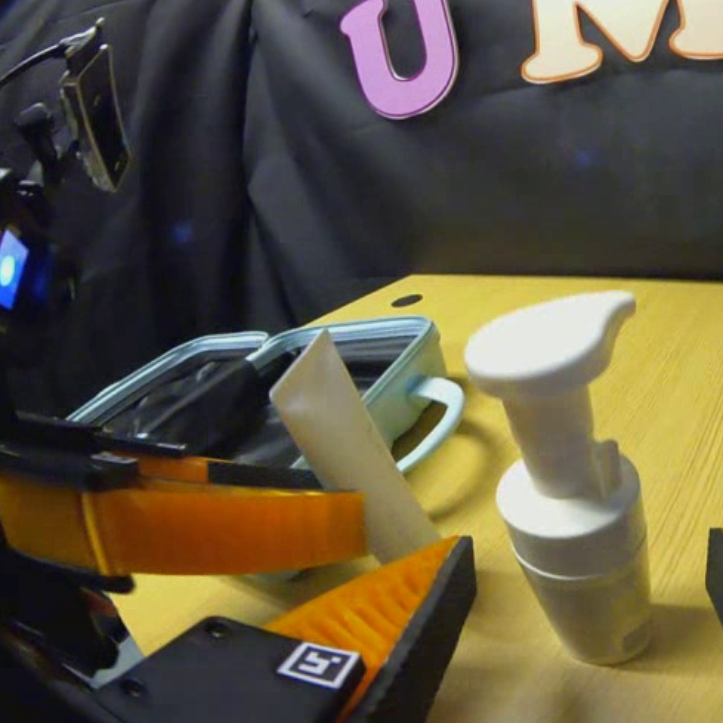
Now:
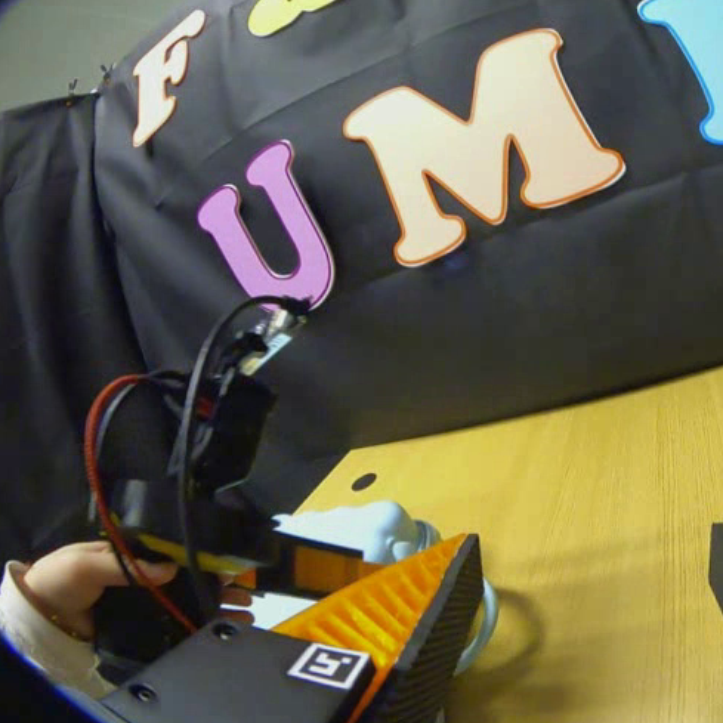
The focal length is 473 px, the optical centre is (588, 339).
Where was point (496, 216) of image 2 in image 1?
[637, 54]
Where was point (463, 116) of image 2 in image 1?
out of view
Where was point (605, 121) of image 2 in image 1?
out of view
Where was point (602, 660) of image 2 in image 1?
hidden
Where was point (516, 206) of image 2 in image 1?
[662, 49]
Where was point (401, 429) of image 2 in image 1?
[472, 264]
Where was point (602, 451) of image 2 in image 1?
[667, 324]
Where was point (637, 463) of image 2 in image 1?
[702, 343]
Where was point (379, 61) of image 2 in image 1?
out of view
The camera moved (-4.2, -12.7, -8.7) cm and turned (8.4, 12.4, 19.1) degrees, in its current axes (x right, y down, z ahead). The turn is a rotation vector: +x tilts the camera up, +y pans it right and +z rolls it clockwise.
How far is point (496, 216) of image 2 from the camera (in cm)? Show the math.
In image 1: (637, 54)
Lens distortion: too large to triangulate
Estimated depth: about 67.2 cm
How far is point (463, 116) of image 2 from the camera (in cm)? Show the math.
In image 1: out of view, so can't triangulate
Estimated depth: about 62.1 cm
